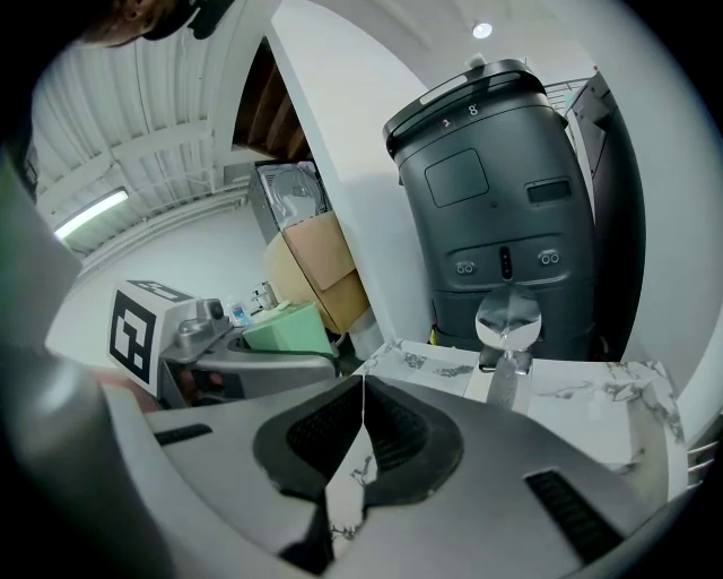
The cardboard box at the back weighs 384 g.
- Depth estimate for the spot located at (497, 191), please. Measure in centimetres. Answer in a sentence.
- The spot located at (497, 191) sits 31.6 centimeters from the camera.
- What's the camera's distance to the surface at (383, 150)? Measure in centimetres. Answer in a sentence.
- The camera is separated from the surface at (383, 150) by 68.8 centimeters.
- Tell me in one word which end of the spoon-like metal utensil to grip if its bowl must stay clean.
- Handle
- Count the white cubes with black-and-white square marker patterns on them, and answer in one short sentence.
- There is one white cube with marker patterns.
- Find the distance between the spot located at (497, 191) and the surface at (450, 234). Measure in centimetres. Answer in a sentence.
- The 3D distance between the spot located at (497, 191) and the surface at (450, 234) comes to 17.2 centimeters.
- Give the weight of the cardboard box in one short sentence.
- The cardboard box weighs 384 g.
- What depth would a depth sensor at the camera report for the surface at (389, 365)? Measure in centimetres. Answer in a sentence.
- The surface at (389, 365) has a depth from the camera of 29.5 centimeters.
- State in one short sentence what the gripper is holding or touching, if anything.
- The gripper isn't holding anything.
